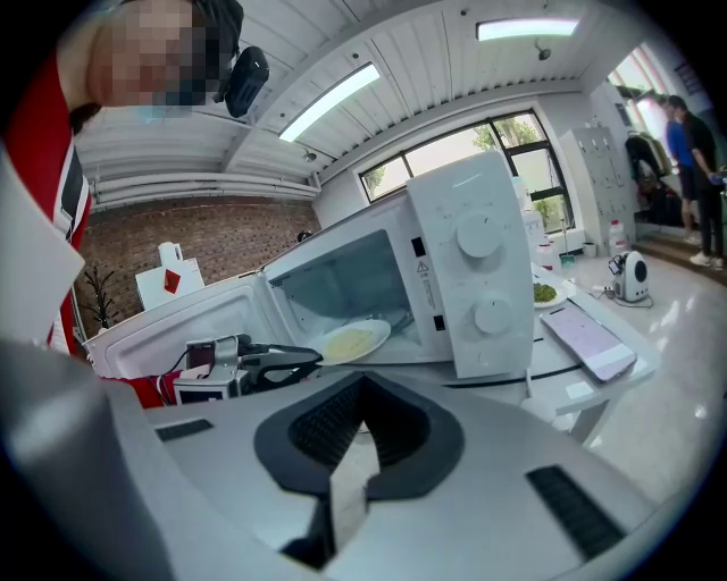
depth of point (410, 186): 5 inches
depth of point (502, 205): 4 inches
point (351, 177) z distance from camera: 105 inches
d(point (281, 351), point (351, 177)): 124 inches
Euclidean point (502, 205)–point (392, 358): 9 inches
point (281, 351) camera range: 8 inches
